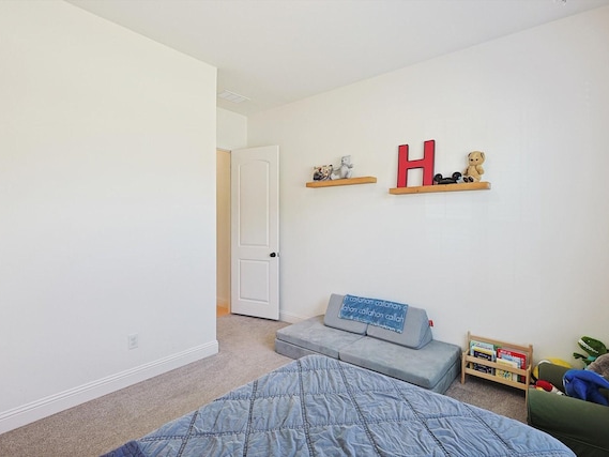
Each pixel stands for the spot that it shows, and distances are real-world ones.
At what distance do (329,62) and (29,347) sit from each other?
3.22 metres

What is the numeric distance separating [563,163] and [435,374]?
1.79m

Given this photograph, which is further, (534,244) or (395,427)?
(534,244)

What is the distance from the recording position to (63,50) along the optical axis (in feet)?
7.56

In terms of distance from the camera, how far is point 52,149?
226cm

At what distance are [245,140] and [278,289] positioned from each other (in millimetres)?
2149

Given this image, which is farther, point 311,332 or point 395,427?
point 311,332

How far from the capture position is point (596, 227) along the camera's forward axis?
2278mm

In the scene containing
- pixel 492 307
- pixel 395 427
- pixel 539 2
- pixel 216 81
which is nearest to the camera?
pixel 395 427

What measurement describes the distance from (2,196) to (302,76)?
266 centimetres

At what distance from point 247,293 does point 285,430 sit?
3345 millimetres

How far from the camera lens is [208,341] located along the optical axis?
10.7 ft

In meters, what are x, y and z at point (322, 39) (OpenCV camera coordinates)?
(0.15, -1.55, 2.70)

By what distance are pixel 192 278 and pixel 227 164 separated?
2.64 metres

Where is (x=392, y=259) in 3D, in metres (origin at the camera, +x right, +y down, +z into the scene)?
(0.88, 0.31, 3.31)

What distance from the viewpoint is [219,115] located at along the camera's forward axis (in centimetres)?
438

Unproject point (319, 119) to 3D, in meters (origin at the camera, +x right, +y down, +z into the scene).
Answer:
(0.18, -1.29, 3.91)

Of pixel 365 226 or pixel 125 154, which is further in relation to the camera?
pixel 365 226

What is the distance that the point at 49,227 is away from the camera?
2249 millimetres

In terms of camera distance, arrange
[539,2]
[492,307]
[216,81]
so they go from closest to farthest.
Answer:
[539,2]
[492,307]
[216,81]

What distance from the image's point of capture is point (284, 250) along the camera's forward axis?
14.1ft

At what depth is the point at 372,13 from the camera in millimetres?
2366

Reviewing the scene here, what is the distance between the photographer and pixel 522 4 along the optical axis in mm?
2239
